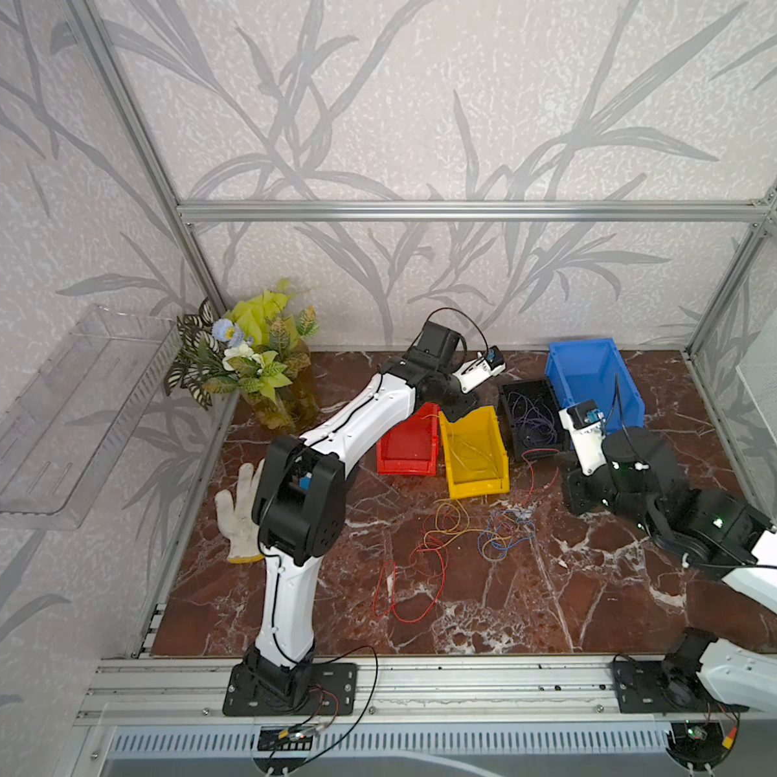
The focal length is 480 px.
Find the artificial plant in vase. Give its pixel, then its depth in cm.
(256, 349), 90.2 cm
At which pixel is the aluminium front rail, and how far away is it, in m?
(151, 689), 0.768 m
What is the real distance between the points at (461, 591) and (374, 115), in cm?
86.3
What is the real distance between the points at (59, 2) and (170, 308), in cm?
49.1
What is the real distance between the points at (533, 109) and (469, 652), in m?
0.94
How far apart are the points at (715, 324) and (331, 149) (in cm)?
96.3
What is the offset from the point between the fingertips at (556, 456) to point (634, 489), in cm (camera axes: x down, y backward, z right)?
0.7, 20.1, 4.0
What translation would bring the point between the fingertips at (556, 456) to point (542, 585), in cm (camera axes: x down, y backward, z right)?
24.9, -12.9, 0.4
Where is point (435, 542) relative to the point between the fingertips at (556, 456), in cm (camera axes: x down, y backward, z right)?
18.6, -17.3, -18.9
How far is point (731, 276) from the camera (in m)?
1.08
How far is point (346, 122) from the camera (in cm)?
85.8
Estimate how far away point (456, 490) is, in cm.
93.6
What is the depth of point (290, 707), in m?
0.67
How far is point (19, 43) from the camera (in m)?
0.64
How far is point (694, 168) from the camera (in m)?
0.92
